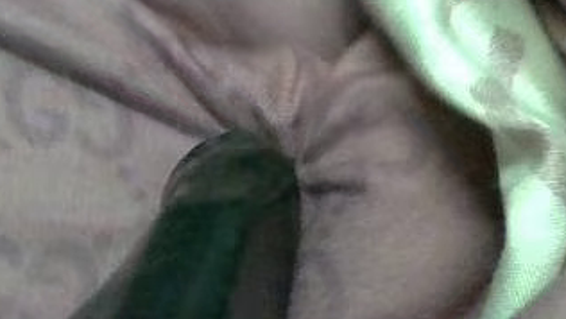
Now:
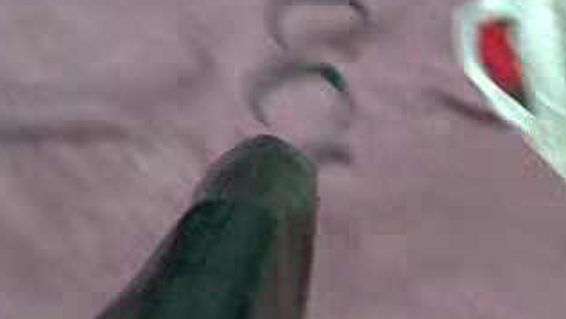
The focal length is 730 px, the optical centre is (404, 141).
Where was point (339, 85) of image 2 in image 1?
out of view
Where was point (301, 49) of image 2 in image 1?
out of view
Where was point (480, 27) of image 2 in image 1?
out of view
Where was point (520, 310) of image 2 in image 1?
out of view
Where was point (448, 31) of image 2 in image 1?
out of view
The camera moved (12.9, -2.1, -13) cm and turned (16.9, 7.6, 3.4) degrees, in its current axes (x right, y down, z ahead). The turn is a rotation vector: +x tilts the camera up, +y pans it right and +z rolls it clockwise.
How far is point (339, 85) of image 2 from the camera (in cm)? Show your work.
In image 1: out of view, so can't triangulate
Depth: about 28.3 cm
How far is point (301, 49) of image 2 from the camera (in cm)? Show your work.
In image 1: out of view, so can't triangulate
Depth: about 29.4 cm
